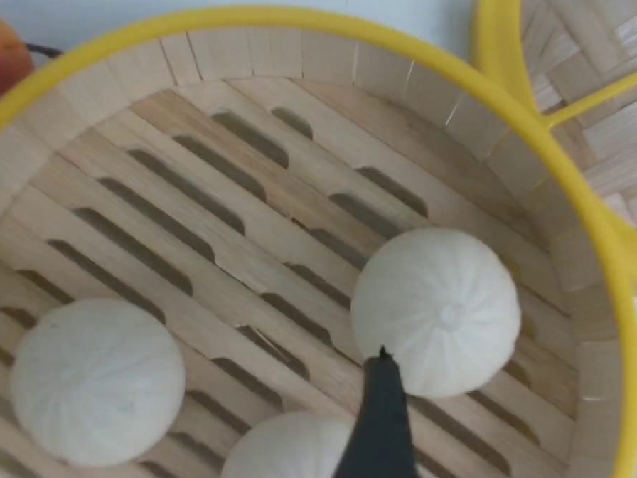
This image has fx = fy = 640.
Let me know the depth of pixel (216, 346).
approx. 210 millimetres

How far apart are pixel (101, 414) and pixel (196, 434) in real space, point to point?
approx. 36 millimetres

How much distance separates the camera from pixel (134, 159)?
approx. 220 millimetres

